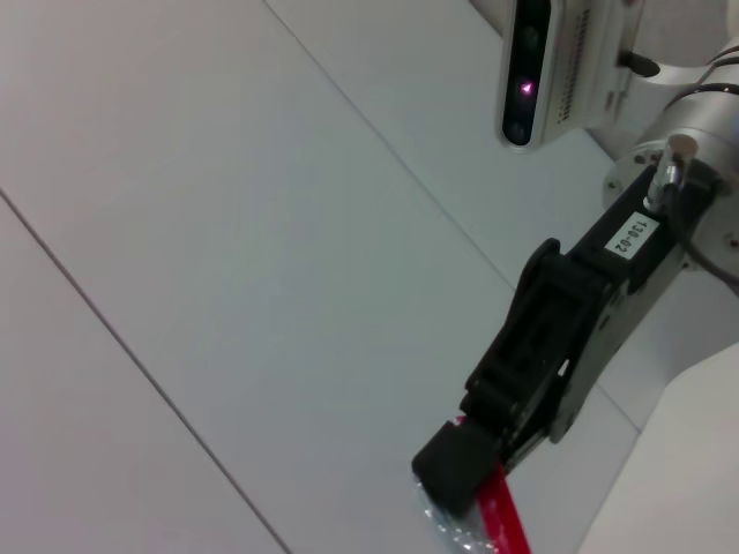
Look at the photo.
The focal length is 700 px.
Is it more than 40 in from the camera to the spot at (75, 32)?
no
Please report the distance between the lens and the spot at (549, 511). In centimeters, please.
55.4 cm
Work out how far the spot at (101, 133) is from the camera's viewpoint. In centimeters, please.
53.9 cm
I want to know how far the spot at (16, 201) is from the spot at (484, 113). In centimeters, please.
47.3 cm
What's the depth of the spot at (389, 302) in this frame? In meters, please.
0.587 m
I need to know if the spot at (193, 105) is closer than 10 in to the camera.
no
